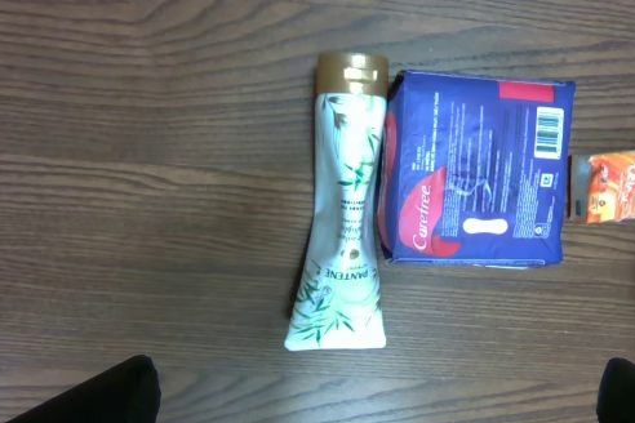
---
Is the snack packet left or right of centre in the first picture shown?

right

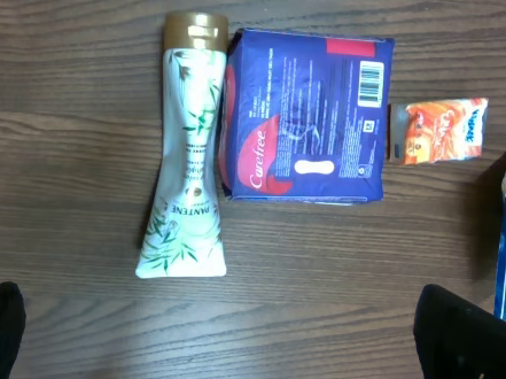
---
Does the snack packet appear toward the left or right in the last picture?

right

